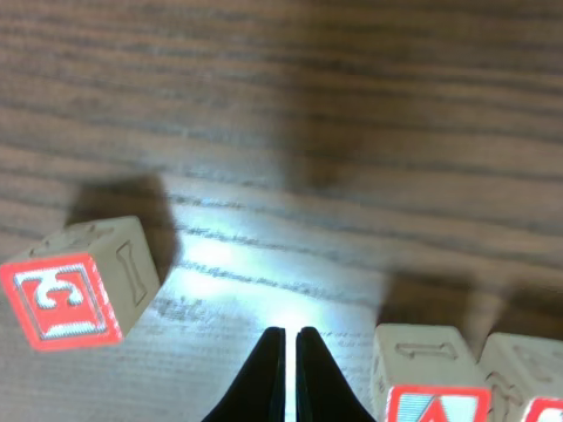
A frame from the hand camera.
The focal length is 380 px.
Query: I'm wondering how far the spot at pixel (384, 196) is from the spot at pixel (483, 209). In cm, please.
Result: Roughly 3.2 cm.
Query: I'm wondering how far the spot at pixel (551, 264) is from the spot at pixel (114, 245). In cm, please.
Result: Roughly 14.2 cm.
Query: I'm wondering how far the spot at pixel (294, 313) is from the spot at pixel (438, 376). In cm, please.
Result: Roughly 5.1 cm.
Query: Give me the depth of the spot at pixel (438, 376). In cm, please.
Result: Roughly 11.2 cm.
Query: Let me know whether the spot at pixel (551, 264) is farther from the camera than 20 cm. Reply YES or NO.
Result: NO.
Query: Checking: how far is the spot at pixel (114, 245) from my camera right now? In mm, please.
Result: Roughly 116 mm.
